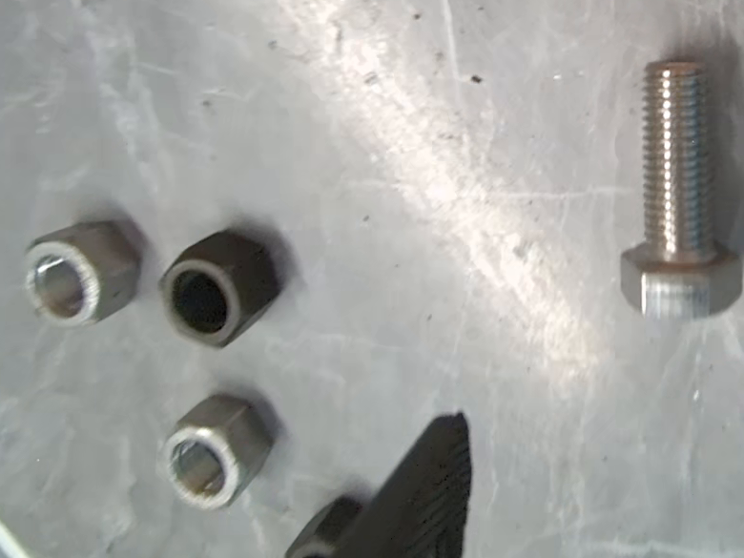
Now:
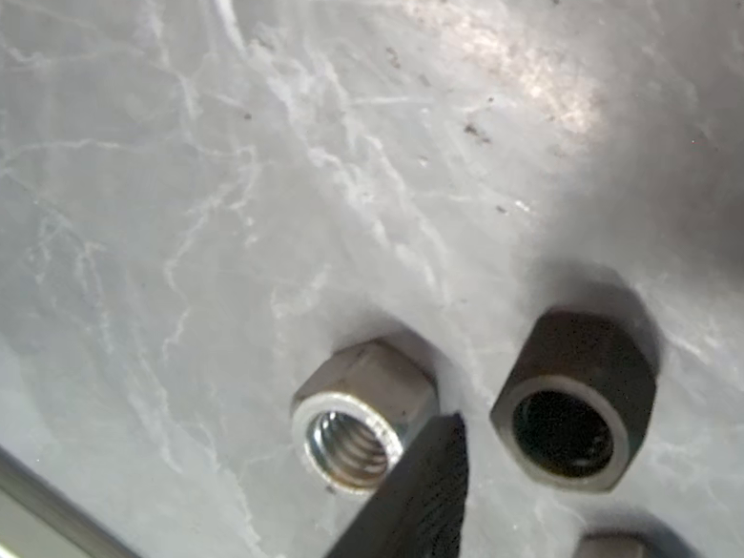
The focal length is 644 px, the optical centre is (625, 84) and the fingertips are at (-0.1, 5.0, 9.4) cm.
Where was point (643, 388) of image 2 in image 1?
[262, 288]
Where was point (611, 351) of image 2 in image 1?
[249, 259]
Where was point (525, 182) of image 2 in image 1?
[230, 145]
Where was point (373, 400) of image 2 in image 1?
[88, 255]
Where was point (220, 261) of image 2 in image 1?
[13, 139]
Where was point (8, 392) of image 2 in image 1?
out of view
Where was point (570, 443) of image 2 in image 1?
[203, 309]
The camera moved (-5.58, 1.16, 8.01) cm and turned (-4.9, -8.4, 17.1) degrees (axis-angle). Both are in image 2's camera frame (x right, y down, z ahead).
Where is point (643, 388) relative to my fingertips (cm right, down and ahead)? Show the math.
In image 1: (262, 288)
Lens distortion: small
With the camera's turn undone = (262, 288) rotated by (4.9, 8.4, -17.1) degrees = (444, 295)
Parallax in x = 444 - 643 = -199 px
Pixels from centre = 444 - 625 = -181 px
Depth = (focal length · move right - pixels from centre · move ahead) / parallax = (644 · (-5.58) - (-181) · 8.01) / (-199) = (-3593.52 - (-1449.81)) / (-199) = -2143.71 / (-199) = 10.8 cm
Right of the camera ≈ 0.3 cm
Down from the camera ≈ 4.8 cm
Offset = (right, down, depth) - fingertips = (0.3, 4.8, 10.8) - (-0.1, 5.0, 9.4) = (0.4, -0.2, 1.4) cm
Between the fingers? maybe
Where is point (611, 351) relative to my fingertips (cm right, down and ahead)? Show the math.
In image 1: (249, 259)
Lens distortion: small
With the camera's turn undone = (249, 259) rotated by (4.9, 8.4, -17.1) degrees = (425, 273)
Parallax in x = 425 - 611 = -186 px
Pixels from centre = 425 - 625 = -200 px
Depth = (focal length · move right - pixels from centre · move ahead) / parallax = (644 · (-5.58) - (-200) · 8.01) / (-186) = (-3593.52 - (-1602)) / (-186) = -1991.52 / (-186) = 10.7 cm
Right of the camera ≈ -0.2 cm
Down from the camera ≈ 4.2 cm
Offset = (right, down, depth) - fingertips = (-0.2, 4.2, 10.7) - (-0.1, 5.0, 9.4) = (-0.1, -0.8, 1.3) cm
Between the fingers? no
